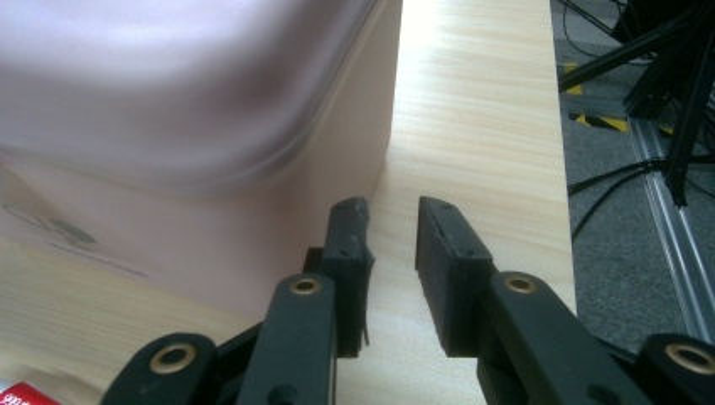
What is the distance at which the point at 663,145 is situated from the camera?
1056 mm

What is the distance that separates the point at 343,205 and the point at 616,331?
3.000ft

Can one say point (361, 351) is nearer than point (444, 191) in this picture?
Yes

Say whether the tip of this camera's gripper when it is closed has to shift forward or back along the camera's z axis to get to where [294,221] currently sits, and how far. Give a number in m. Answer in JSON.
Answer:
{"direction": "back", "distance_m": 0.019}

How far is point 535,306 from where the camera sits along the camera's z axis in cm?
6.3

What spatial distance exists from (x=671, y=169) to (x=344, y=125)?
119.3 centimetres

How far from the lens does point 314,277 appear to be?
0.073 metres

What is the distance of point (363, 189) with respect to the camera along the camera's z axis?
191 mm

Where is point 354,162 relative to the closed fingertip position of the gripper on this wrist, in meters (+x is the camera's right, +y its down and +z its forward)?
(-0.010, -0.026, 0.042)

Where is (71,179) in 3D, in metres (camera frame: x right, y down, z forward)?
(-0.080, -0.007, 0.101)

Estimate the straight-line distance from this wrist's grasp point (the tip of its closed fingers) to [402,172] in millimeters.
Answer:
129

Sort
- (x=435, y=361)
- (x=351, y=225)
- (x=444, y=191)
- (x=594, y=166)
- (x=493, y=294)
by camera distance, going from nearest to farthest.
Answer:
(x=493, y=294), (x=351, y=225), (x=435, y=361), (x=444, y=191), (x=594, y=166)

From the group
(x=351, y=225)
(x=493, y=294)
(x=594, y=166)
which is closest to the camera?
(x=493, y=294)

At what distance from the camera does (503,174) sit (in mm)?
233

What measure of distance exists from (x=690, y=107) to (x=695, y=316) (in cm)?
53.8

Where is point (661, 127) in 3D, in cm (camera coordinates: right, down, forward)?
(92.4, -23.2, 109.7)

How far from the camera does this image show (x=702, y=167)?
3.322 ft

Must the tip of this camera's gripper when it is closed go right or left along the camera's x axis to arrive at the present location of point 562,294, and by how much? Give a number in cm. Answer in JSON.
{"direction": "right", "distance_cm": 9.7}

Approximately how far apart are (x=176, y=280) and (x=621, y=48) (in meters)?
1.293

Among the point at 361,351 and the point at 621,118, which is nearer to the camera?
the point at 361,351

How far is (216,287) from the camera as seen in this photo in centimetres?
15.8

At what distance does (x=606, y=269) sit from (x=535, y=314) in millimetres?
975

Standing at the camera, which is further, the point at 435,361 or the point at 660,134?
the point at 660,134

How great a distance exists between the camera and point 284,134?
0.080 metres

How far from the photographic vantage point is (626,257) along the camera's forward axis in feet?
2.845

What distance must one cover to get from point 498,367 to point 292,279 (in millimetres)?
43

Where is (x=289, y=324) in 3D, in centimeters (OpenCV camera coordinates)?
(-1.1, 2.0, 6.0)
